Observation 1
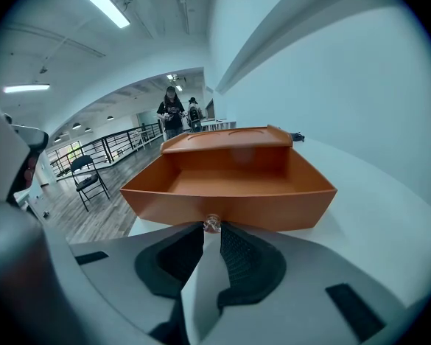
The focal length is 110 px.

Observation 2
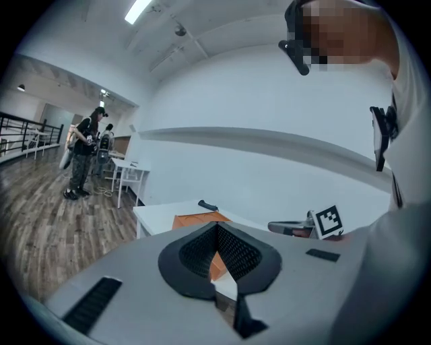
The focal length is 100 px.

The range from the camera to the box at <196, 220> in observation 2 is 41 centimeters.
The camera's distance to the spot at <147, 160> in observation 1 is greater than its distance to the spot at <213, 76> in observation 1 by 80 centimeters.
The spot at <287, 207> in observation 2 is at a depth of 72 centimeters.
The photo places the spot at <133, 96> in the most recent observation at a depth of 168 centimeters.
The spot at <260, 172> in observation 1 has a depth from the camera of 22 centimeters.
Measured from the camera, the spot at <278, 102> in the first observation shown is 71 centimeters away.
